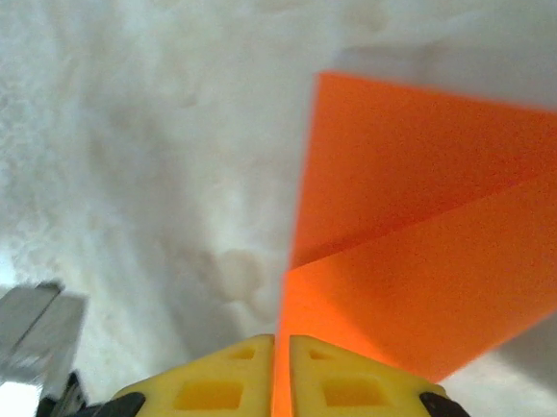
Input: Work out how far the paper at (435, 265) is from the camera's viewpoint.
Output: 9.2 cm from the camera.
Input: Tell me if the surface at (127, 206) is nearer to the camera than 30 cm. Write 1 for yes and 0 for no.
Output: 1
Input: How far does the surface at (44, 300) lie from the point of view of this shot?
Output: 12.4 cm.
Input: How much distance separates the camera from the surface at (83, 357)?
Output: That's 32.9 cm.
